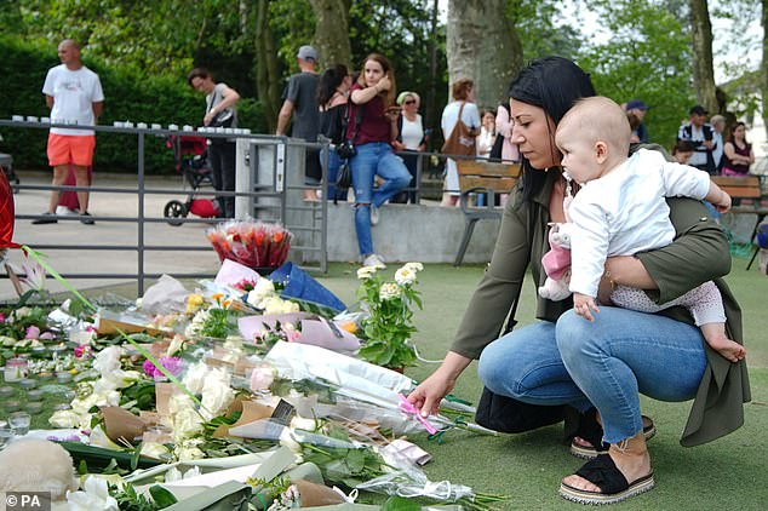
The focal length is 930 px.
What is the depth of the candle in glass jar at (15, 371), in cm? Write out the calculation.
Edges: (3, 369), (27, 369)
True span ~ 11.0 cm
Apparent span = 27 - 3 = 24 px
Distance from the camera = focal length * true span / apparent span = 930 * 11.0 / 24 = 426.2 cm
